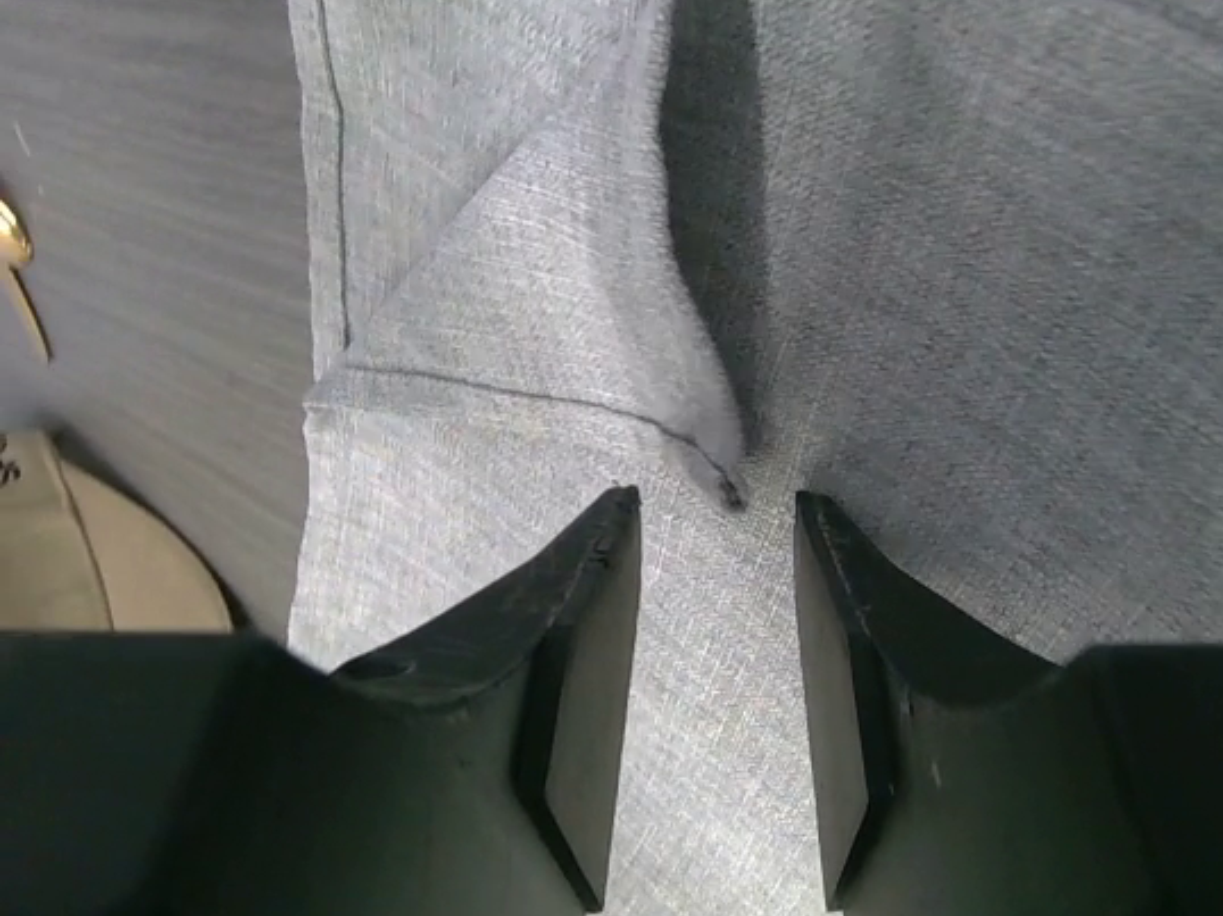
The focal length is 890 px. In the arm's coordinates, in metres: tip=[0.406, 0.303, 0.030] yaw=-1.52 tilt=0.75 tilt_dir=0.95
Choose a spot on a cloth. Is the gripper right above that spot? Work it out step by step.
Cloth: at (739, 185)
Where the gripper would land: (748, 489)
Gap right in the picture ≈ -0.001 m
Gap up in the picture ≈ 0.053 m
Picture right, in the arm's axes = (cos(yaw), sin(yaw)) = (cos(-1.52), sin(-1.52)) = (0.051, -0.999)
Picture up, in the arm's axes = (-sin(yaw), cos(yaw)) = (0.999, 0.051)
Move = gap right × picture right + gap up × picture up = -0.001 × (0.051, -0.999) + 0.053 × (0.999, 0.051) = (0.053, 0.004) m
New position = tip + move = (0.406, 0.303) + (0.053, 0.004) = (0.459, 0.307) m
Length of the move = √(0.053² + 0.004²) = 0.053 m
Lined up (within 0.02 m)? 0.053 ≥ 0.02, so no
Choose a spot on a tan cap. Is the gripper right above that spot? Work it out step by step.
Tan cap: at (87, 560)
Where the gripper would land: (748, 489)
Gap right in the picture ≈ -0.324 m
Gap up in the picture ≈ -0.140 m
Picture right, in the arm's axes = (cos(yaw), sin(yaw)) = (cos(-1.52), sin(-1.52)) = (0.051, -0.999)
Picture up, in the arm's axes = (-sin(yaw), cos(yaw)) = (0.999, 0.051)
Move = gap right × picture right + gap up × picture up = -0.324 × (0.051, -0.999) + (-0.140) × (0.999, 0.051) = (-0.156, 0.317) m
New position = tip + move = (0.406, 0.303) + (-0.156, 0.317) = (0.250, 0.620) m
Length of the move = √((-0.156)² + 0.317²) = 0.353 m
Lined up (within 0.02 m)? 0.353 ≥ 0.02, so no
